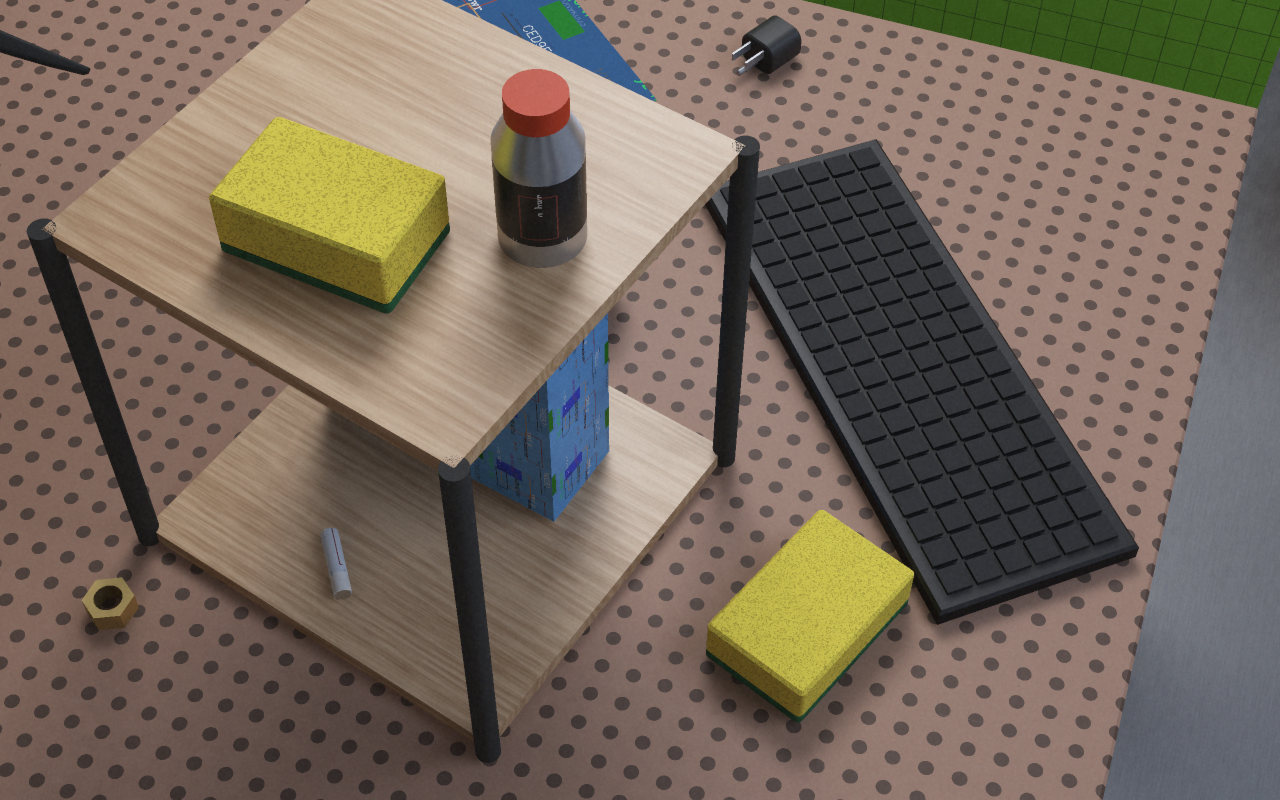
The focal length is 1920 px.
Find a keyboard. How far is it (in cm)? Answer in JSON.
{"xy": [921, 387], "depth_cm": 118.8}
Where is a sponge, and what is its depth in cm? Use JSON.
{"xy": [808, 615], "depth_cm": 107.0}
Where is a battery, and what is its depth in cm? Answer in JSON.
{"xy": [336, 564], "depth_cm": 110.3}
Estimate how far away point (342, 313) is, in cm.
89.4
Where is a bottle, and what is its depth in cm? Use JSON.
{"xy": [539, 171], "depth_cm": 86.1}
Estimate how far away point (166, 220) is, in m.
0.93
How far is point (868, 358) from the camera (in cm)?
120.2
